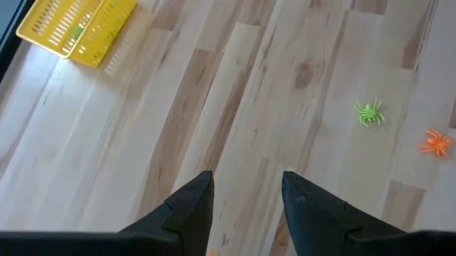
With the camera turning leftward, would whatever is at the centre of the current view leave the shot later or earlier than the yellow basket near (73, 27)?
earlier
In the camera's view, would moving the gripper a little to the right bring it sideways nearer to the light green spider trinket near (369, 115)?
yes
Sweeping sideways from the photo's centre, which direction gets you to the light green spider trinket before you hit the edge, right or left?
right
